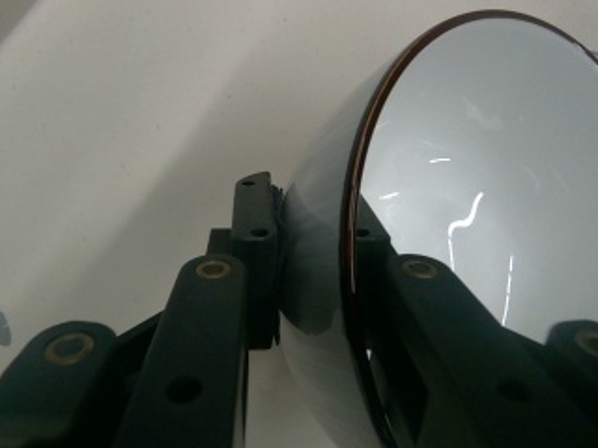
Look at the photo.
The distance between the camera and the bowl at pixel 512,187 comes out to 11.9 centimetres.
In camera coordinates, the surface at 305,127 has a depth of 14.7 centimetres.
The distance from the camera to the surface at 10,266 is 11.0 centimetres.
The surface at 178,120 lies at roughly 13.1 centimetres from the camera.
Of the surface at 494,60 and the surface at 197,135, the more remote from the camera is the surface at 197,135.
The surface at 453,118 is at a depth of 10.9 centimetres.
